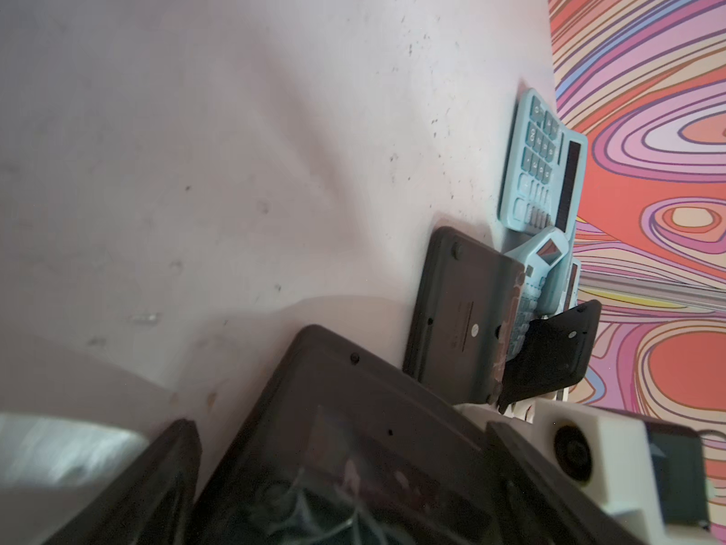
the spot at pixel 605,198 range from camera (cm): 57
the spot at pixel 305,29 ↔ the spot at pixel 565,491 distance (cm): 15
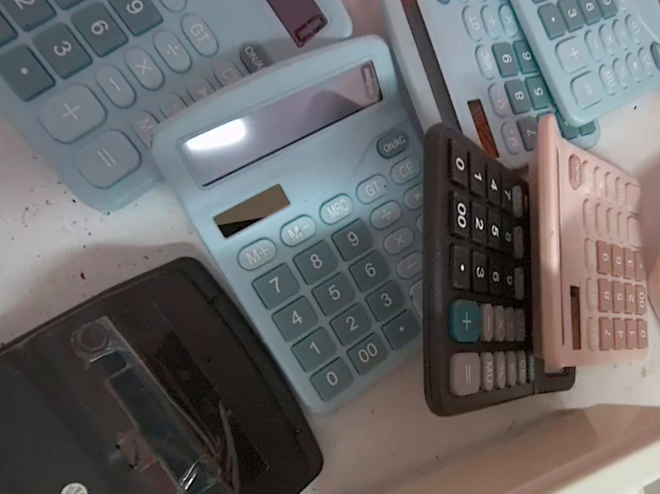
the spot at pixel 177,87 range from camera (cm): 26
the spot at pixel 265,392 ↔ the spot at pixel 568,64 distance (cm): 25
